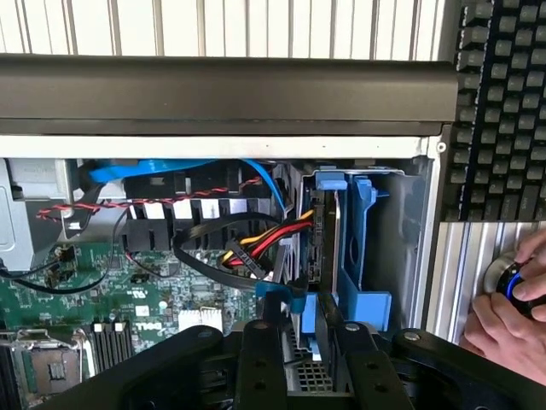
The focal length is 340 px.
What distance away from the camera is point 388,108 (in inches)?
6.51

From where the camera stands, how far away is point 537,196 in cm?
33.5

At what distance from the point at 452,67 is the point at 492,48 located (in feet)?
0.585

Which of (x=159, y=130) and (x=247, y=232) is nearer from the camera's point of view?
(x=159, y=130)

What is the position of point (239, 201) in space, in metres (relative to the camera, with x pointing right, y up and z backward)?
(-0.024, 0.005, -0.244)

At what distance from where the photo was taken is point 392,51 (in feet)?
1.071

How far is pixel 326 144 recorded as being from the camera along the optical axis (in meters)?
0.168

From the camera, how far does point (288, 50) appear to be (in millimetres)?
322

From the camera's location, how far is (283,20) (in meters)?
0.316

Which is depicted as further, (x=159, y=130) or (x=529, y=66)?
(x=529, y=66)

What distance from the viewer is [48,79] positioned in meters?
0.155

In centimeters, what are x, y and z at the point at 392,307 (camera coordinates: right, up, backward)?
(8.0, -6.6, -22.5)

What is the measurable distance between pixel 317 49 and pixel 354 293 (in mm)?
235

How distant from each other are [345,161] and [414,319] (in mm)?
102

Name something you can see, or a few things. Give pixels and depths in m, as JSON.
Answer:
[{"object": "keyboard", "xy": [503, 112], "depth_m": 0.309}, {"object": "disk", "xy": [326, 248], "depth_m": 0.200}]

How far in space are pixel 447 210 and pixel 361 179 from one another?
0.573 feet

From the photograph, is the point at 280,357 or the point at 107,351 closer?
the point at 280,357

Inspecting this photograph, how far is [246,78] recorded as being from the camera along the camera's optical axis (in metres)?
0.159
